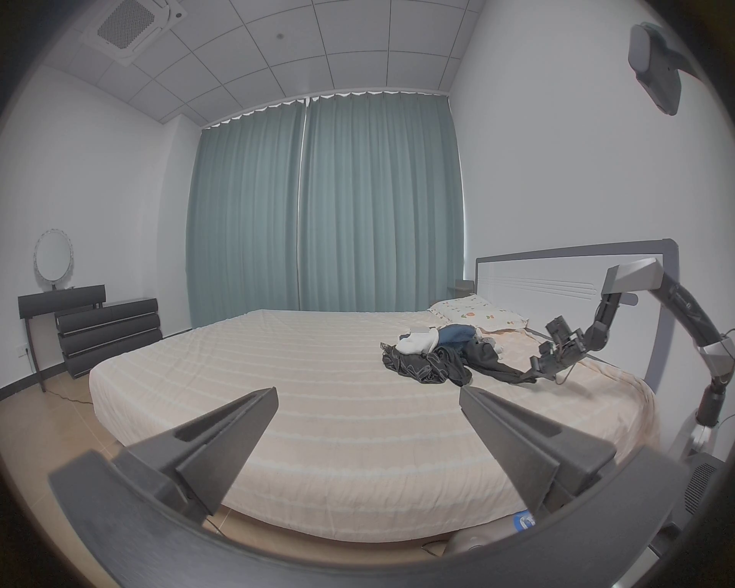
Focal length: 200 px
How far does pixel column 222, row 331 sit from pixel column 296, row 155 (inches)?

They're about 76.1 inches apart.

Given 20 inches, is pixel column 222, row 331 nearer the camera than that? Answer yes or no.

no

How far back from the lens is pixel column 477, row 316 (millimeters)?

About 1031 millimeters from the camera.

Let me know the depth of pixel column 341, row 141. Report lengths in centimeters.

Pixel column 341, row 141 sits about 180.9 centimeters away.

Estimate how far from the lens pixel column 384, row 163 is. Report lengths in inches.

About 71.7 inches.

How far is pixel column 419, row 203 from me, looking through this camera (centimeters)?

Approximately 186.4 centimeters.

